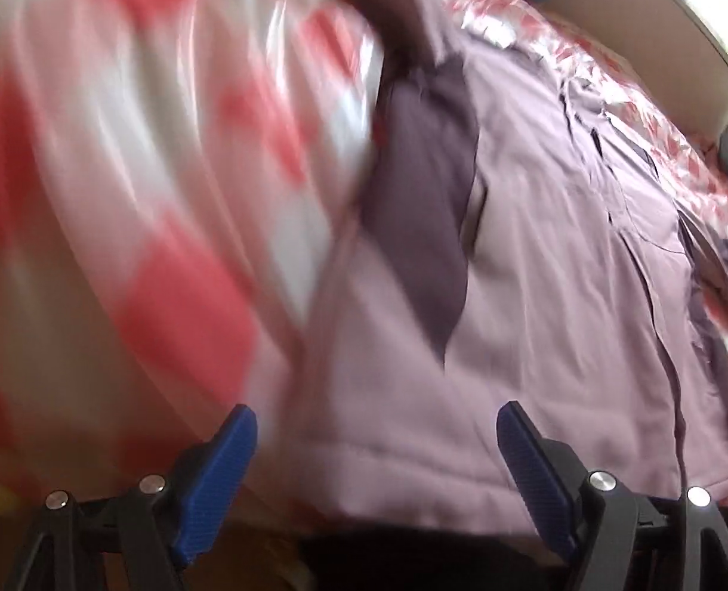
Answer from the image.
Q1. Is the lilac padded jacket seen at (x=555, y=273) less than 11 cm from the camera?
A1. no

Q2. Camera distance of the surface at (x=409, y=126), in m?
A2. Close to 0.21 m.

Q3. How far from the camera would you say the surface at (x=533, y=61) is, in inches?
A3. The depth is 21 in.

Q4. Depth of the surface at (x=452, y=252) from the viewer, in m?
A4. It's roughly 0.19 m from the lens.

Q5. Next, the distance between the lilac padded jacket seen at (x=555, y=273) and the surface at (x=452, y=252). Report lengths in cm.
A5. Just about 12 cm.

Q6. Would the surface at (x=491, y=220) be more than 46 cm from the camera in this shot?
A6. no

